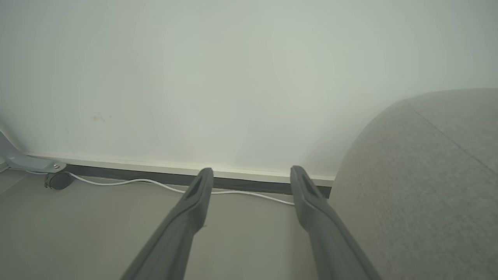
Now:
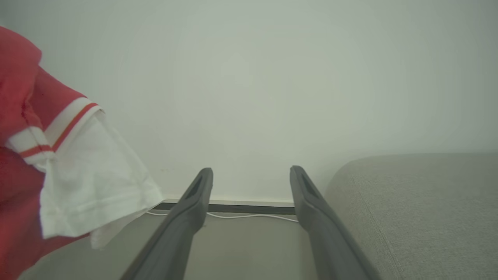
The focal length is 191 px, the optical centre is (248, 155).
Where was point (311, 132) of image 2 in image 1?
[326, 56]
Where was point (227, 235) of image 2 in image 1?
hidden
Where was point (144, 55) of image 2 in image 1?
out of view
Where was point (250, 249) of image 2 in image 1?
[218, 238]
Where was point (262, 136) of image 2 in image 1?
[242, 62]
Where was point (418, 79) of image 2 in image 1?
out of view
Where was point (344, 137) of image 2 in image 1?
[380, 70]
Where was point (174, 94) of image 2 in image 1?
out of view
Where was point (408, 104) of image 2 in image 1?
[497, 13]
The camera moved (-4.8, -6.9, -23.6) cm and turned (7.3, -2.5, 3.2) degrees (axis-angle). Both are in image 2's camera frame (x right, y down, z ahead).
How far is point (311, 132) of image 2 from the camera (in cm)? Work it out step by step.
In image 1: (326, 56)
Lens distortion: small
Without the rotation = (326, 56) rotated by (-7.3, 2.5, -3.2) degrees = (326, 80)
Parallax in y = 80 - 132 = -52 px
Pixels from centre = 80 - 155 = -75 px
Depth = (focal length * move down - pixels from centre * move ahead) / parallax = (191 * (-6.9) - (-75) * (-23.6)) / (-52) = (-1317.9 - 1770) / (-52) = -3087.9 / (-52) = 59.4 cm
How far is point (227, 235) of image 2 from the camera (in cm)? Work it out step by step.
In image 1: hidden, so can't triangulate
Depth by eye ≈ 71.0 cm
